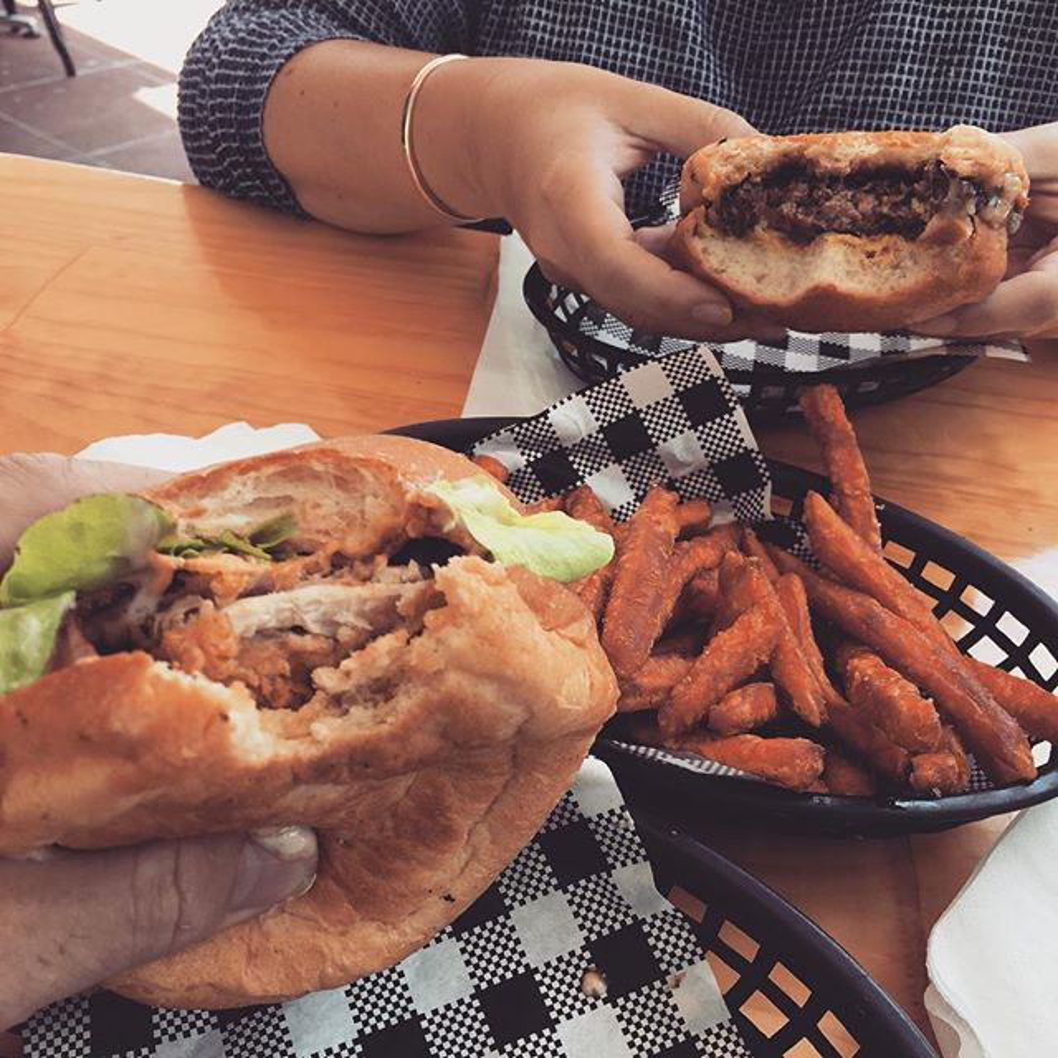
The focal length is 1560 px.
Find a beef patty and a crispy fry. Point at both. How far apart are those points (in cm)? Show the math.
Beef patty: at (843, 202), depth ≈ 51.0 cm
Crispy fry: at (928, 642), depth ≈ 45.5 cm
Offset across the image ≈ 14.1 cm
Depth offset = 51.0 - 45.5 = 5.5 cm
Total distance = √(offset across the image² + depth offset²) = √(14.1² + 5.5²) = 15.1 cm
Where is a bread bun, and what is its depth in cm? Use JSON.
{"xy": [850, 222], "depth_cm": 51.0}
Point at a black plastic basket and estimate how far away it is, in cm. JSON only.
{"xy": [748, 384], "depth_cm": 55.0}
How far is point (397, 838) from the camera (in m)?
0.389
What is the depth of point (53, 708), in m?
0.330
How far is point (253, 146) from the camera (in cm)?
65.3
